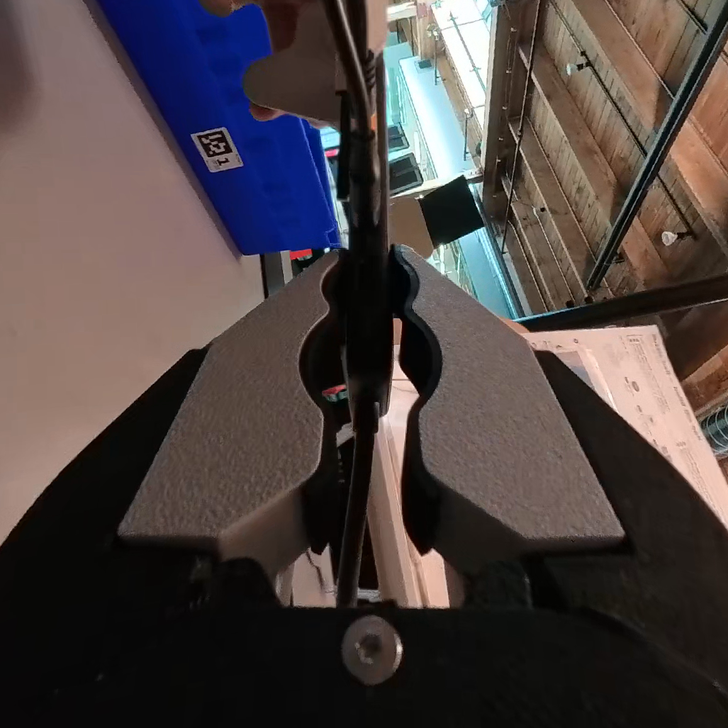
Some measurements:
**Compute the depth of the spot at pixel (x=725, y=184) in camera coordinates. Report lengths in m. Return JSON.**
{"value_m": 3.450}

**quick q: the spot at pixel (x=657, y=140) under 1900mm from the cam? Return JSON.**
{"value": false}

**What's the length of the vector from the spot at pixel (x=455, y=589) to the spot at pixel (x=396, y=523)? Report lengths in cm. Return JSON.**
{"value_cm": 6.6}

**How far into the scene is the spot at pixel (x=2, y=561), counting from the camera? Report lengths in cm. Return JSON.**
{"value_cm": 6.5}

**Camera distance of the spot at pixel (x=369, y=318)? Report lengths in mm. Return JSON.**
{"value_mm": 124}

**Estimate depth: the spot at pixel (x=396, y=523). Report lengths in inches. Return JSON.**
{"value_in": 16.7}

